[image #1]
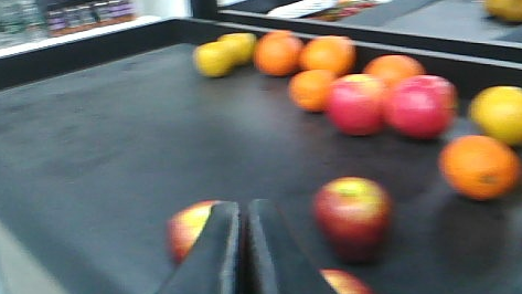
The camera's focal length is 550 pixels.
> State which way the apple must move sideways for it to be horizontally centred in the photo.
left
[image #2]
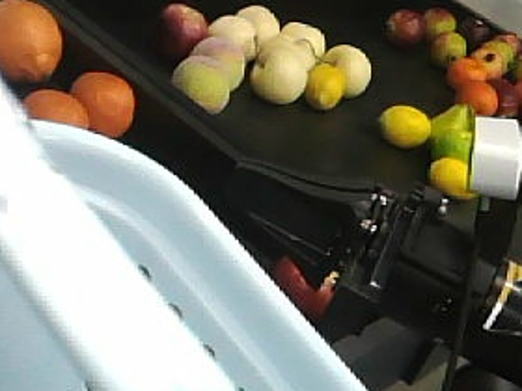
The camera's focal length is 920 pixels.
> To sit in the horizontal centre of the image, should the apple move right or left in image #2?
right
